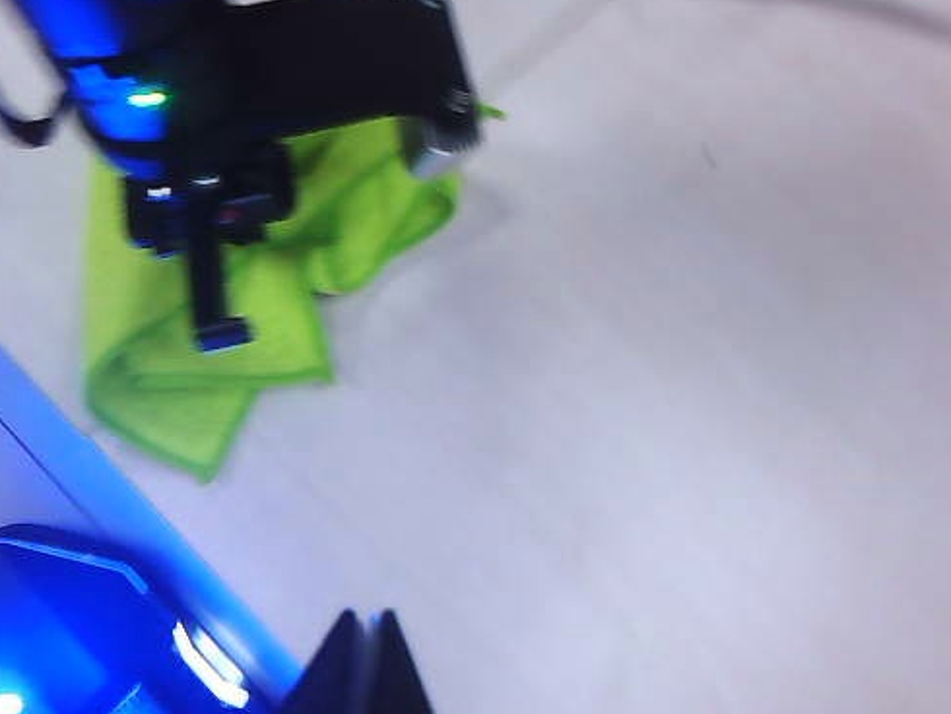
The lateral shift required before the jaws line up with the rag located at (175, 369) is 107 millimetres left.
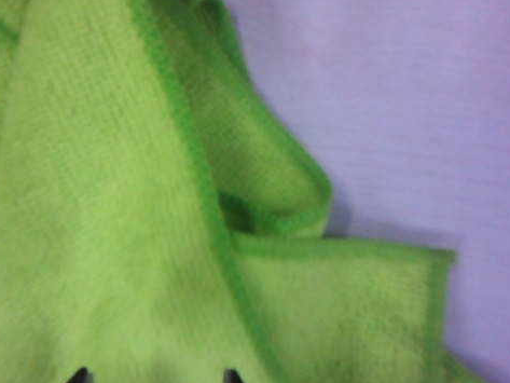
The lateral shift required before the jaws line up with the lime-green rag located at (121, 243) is 15 millimetres left.
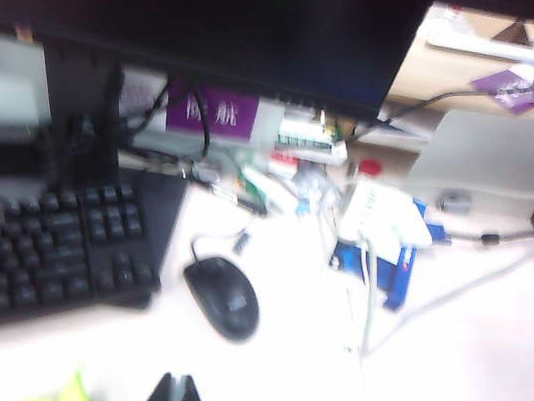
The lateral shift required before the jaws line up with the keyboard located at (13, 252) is 206 millimetres left.
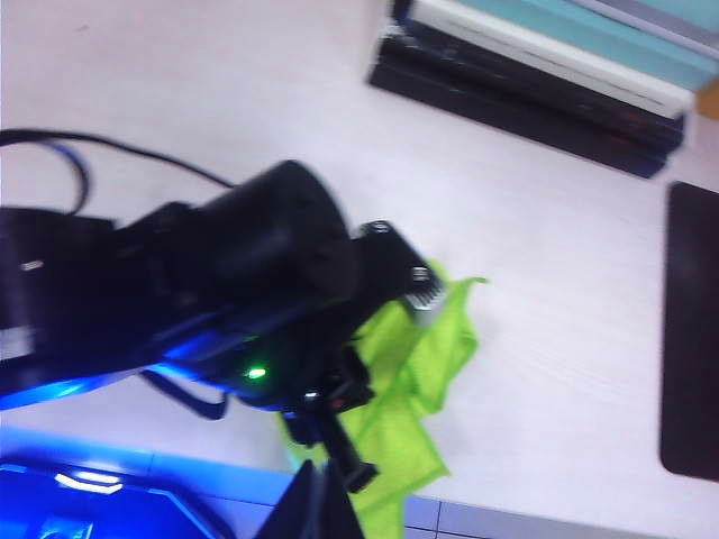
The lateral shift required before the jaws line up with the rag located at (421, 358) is 44 millimetres right.
